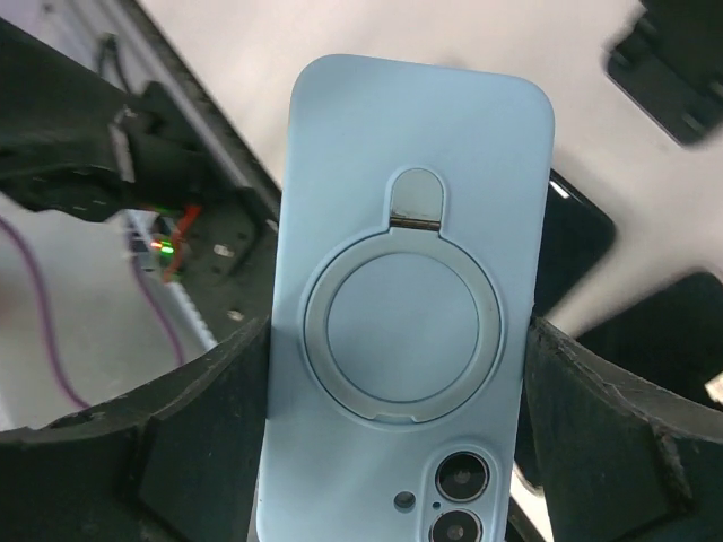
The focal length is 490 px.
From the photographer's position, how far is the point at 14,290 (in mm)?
615

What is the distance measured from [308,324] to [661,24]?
216mm

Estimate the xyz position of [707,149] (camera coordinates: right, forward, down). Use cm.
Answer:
(17.5, 23.1, -6.2)

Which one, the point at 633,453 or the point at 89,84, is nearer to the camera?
the point at 633,453

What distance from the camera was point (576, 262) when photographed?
0.848 ft

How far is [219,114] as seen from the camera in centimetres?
42.6

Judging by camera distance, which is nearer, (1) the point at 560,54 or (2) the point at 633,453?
(2) the point at 633,453

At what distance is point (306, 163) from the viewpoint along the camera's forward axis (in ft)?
0.43

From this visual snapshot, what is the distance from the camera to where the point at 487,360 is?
0.13 meters

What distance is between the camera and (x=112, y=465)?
6.6 centimetres

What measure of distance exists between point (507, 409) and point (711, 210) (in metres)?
0.18

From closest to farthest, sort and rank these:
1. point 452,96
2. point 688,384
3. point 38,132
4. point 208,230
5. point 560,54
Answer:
point 452,96 < point 38,132 < point 688,384 < point 560,54 < point 208,230

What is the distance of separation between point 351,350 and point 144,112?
41.6 centimetres

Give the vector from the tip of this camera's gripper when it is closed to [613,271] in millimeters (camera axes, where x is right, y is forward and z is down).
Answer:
(126, 107, -17)

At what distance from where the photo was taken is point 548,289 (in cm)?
26.7

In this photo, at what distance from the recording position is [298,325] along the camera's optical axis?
0.13 m

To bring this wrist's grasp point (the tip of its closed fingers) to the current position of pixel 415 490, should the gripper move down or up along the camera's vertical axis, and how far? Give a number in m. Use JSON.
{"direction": "down", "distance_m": 0.043}

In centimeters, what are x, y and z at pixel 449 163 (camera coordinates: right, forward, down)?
(2.4, 13.1, -2.9)

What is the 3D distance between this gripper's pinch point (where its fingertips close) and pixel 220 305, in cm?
29.8

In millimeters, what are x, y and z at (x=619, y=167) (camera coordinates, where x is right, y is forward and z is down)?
(141, 254, -56)

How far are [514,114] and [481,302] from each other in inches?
2.05

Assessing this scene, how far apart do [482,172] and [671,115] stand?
16.8 centimetres

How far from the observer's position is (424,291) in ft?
0.43

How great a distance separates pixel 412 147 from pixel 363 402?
0.07m

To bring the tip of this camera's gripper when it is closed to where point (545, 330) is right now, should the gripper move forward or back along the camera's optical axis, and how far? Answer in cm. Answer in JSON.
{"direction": "back", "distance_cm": 2.5}

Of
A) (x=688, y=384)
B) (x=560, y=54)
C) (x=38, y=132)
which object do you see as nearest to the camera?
(x=38, y=132)

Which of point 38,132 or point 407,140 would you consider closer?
point 407,140
